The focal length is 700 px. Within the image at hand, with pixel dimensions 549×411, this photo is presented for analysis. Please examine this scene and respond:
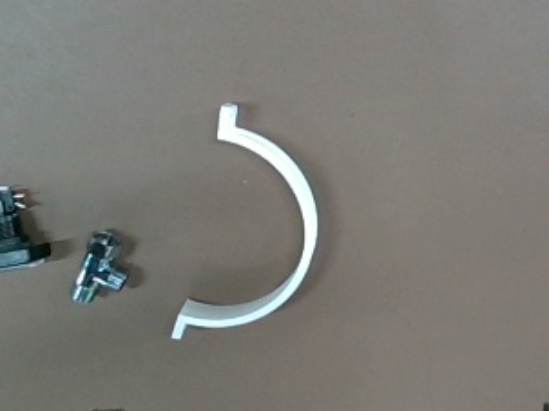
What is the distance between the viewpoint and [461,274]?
1.819 ft

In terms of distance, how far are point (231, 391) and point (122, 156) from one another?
8.53 inches

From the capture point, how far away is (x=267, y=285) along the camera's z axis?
1.919 feet

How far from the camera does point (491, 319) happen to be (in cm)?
56.0

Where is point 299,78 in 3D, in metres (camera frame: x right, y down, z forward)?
(0.020, -0.097, 0.536)

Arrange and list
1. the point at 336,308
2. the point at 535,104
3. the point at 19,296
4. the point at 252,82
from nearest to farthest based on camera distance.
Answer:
1. the point at 535,104
2. the point at 252,82
3. the point at 336,308
4. the point at 19,296

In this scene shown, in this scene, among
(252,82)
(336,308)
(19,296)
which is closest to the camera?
(252,82)

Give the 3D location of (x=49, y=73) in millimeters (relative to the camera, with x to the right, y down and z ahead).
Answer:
(-172, -104, 570)

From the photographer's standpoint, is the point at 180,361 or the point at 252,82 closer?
the point at 252,82

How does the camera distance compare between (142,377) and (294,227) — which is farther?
(142,377)

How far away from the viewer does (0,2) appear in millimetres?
562

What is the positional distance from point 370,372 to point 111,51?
0.331 metres

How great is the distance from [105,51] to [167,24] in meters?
0.053

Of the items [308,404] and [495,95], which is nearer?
[495,95]

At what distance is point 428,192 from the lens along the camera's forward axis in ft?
1.777

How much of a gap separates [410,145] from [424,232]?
2.80 inches

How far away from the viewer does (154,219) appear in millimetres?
587

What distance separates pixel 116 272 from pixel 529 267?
0.331 m

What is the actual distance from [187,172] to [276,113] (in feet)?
0.283

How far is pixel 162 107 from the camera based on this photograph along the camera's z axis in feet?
1.841

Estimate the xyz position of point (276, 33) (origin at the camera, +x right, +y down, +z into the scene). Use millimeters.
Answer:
(2, -130, 531)

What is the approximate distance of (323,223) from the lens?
563 mm

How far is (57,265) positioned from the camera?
0.612m
